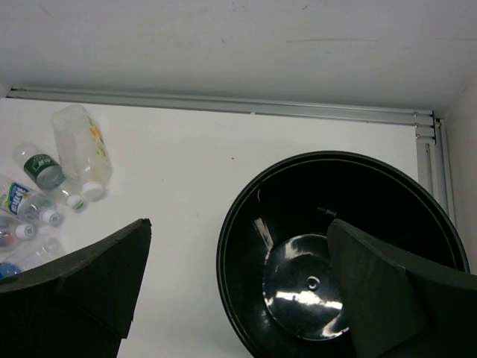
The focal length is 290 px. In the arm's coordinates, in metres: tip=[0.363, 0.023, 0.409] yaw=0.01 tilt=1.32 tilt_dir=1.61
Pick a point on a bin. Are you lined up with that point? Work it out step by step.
Bin: at (358, 195)
Where the gripper would land if lowered vertically: (274, 297)
Gap right in the image ≈ 0.122 m
Gap up in the image ≈ 0.105 m
Image right, in the arm's axes = (cos(yaw), sin(yaw)) = (cos(0.01), sin(0.01)) = (1.000, 0.010)
Image up, in the arm's axes = (-sin(yaw), cos(yaw)) = (-0.010, 1.000)
Move = gap right · image right + gap up · image up = 0.122 · (1.000, 0.010) + 0.105 · (-0.010, 1.000) = (0.121, 0.106) m
Goal = tip + move = (0.363, 0.023) + (0.121, 0.106) = (0.484, 0.129) m
Length of the move = √(0.121² + 0.106²) = 0.161 m
Lined up (within 0.02 m)? 0.161 ≥ 0.02, so no
